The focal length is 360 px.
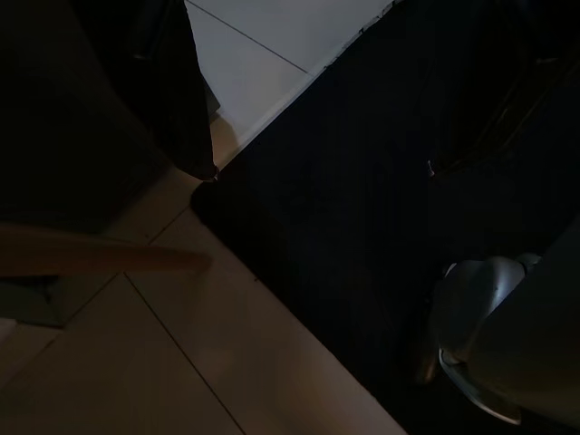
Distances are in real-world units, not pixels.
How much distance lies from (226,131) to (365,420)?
624mm

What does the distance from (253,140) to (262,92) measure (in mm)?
127

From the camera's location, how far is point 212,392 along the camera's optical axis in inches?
24.07

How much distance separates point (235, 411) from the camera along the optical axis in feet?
1.940

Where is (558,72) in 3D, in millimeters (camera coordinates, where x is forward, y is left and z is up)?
(67, -50, 28)

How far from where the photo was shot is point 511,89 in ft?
0.233

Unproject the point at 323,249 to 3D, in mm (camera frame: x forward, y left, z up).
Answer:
(643, -58, -49)

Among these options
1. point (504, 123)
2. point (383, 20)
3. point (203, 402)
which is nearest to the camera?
point (504, 123)

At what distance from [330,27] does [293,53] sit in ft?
0.369

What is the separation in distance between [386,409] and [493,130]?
21.94 inches

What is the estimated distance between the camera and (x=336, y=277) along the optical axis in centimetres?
61.8

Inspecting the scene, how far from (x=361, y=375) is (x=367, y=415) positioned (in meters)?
0.056

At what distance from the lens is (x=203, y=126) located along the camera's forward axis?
0.324ft

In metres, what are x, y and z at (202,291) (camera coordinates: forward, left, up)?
(0.677, 0.166, -0.130)

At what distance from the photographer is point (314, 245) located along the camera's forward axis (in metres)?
0.652

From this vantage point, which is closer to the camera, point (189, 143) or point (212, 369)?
point (189, 143)

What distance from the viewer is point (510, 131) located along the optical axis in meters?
0.081

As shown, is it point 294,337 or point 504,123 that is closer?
point 504,123

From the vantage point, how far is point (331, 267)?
62.7 centimetres

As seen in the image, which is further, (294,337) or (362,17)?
(362,17)

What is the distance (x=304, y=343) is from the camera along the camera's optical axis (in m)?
0.602

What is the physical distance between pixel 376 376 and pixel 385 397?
3.2 cm

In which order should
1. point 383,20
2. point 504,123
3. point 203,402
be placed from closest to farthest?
point 504,123 → point 203,402 → point 383,20
